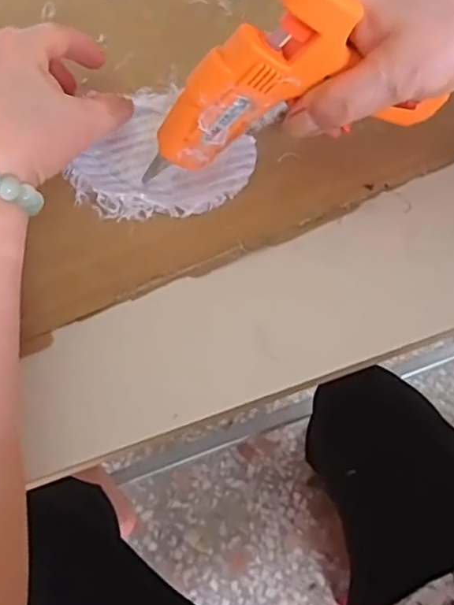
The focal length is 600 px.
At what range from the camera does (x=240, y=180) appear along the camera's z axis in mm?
319

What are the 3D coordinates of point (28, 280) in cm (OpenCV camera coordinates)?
(-9.9, -1.2, 29.0)

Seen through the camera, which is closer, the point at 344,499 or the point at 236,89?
the point at 236,89

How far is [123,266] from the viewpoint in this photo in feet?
0.985

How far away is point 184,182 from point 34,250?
0.088m

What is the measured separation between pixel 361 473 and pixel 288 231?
347 mm

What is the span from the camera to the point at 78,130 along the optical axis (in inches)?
10.57

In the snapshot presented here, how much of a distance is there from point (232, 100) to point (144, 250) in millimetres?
89

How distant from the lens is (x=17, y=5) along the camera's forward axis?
0.365m

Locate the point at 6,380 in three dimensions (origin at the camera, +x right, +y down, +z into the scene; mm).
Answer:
(-84, 28, 227)

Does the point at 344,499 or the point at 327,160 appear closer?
the point at 327,160

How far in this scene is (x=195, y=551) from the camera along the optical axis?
1015 millimetres

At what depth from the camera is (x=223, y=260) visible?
30.8 centimetres

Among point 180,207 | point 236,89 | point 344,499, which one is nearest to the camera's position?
point 236,89

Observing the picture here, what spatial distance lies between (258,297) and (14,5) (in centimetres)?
25.9

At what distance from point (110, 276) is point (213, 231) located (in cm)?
5.8

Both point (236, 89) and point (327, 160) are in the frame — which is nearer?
point (236, 89)

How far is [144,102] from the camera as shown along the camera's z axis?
1.088ft

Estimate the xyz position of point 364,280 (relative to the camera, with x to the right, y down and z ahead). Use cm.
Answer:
(6.7, -1.4, 31.4)

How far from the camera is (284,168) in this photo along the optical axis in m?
0.327

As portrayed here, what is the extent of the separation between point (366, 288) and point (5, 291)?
174 mm

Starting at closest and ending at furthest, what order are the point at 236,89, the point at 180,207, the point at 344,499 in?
the point at 236,89
the point at 180,207
the point at 344,499

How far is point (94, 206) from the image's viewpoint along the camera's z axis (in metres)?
0.307
